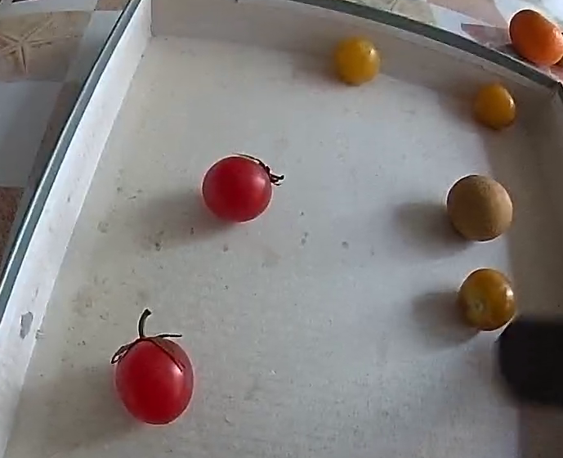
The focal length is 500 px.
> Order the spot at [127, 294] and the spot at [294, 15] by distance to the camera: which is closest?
spot at [127, 294]
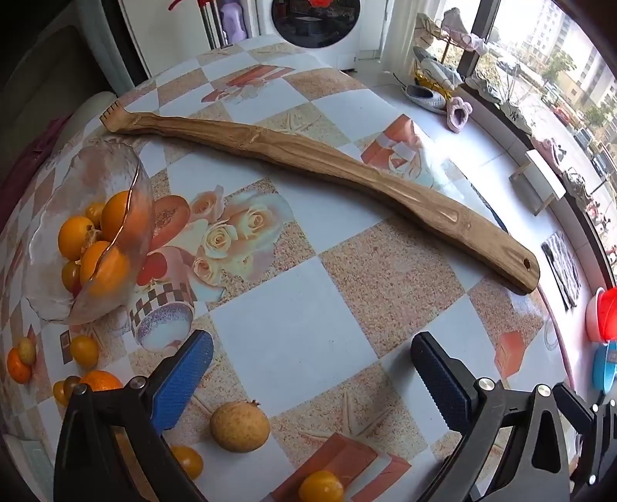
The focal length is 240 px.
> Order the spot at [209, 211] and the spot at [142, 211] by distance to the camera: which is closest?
spot at [142, 211]
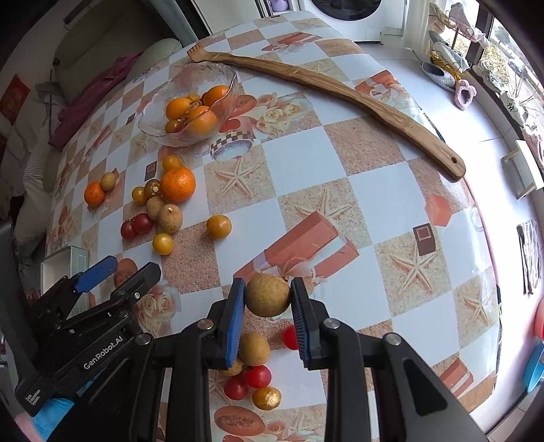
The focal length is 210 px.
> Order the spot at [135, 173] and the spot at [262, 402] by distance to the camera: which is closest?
spot at [262, 402]
